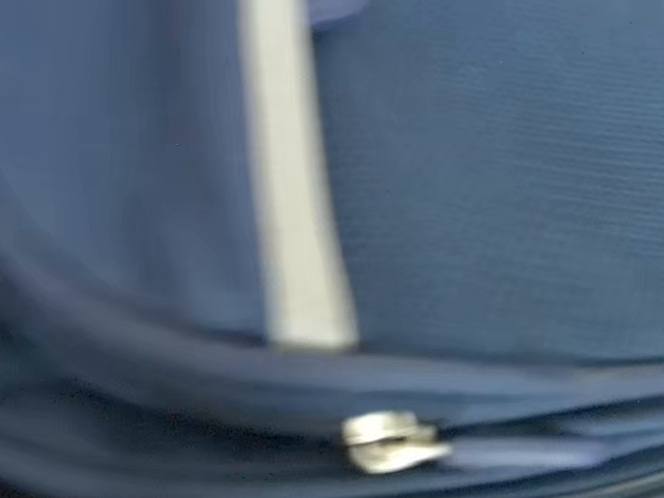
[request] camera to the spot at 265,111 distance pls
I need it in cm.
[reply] 8.8cm or so.
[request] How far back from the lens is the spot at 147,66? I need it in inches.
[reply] That's 3.4in.
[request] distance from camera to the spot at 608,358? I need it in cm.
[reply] That's 10.4cm.
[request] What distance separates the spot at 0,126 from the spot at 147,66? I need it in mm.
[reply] About 21mm, straight-line.
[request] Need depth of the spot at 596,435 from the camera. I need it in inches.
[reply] The camera is 4.3in from the spot at 596,435.
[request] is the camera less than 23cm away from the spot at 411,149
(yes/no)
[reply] Yes
